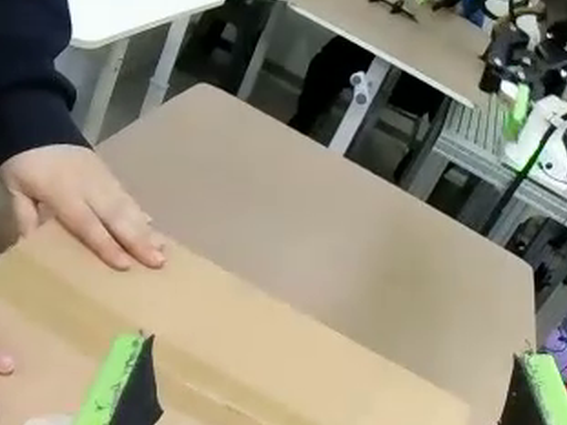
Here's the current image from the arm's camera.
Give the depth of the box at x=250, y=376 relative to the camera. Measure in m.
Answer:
about 0.429 m
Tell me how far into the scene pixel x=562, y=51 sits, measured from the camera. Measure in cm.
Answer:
about 43.6 cm
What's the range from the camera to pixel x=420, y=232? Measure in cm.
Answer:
about 88.6 cm
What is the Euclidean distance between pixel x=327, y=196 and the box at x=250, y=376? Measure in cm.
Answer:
about 47.9 cm
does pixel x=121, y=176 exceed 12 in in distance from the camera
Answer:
yes
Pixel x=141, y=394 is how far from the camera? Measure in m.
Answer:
about 0.125 m
